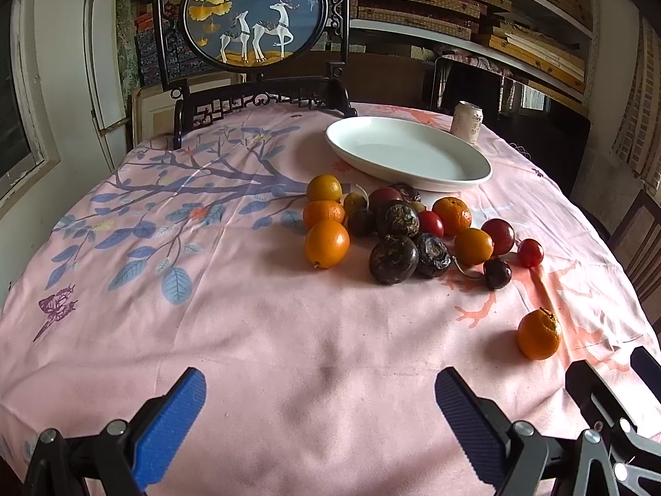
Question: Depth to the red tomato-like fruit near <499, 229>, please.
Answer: Approximately 9.4 inches.

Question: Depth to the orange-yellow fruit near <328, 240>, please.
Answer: Approximately 8.7 inches.

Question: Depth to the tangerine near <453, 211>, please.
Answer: Approximately 10.0 inches.

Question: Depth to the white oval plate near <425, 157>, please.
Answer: Approximately 15.8 inches.

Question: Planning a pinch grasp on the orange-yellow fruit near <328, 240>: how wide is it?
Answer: Approximately 1.4 inches.

